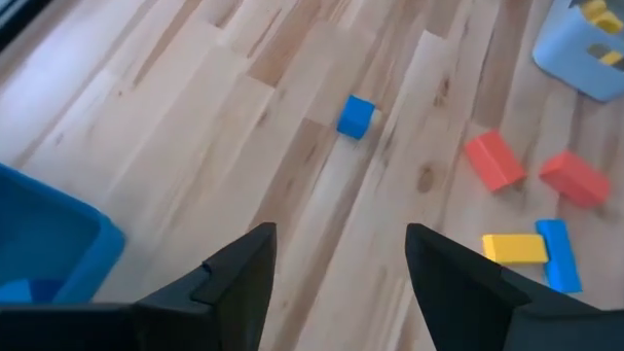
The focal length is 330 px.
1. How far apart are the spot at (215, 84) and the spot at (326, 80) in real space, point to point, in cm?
12.8 centimetres or so.
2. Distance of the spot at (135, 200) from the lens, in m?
About 0.328 metres.
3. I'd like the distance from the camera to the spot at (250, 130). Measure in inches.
Around 14.4 inches.
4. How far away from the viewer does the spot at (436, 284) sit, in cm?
Roughly 8.6 centimetres from the viewpoint.
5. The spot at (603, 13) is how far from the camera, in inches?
Depth: 17.5 inches.
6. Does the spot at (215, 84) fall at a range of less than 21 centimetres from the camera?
no
